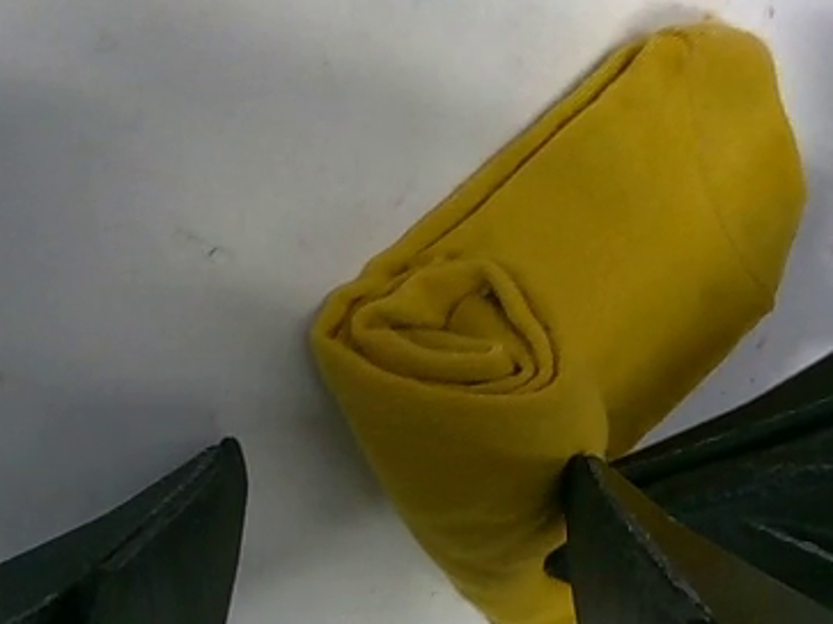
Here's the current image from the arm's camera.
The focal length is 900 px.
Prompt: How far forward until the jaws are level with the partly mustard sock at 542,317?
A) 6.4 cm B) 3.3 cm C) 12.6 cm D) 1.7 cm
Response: B

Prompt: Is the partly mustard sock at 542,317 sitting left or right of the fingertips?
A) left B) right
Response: B

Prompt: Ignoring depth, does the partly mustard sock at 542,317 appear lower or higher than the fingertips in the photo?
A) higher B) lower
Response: A

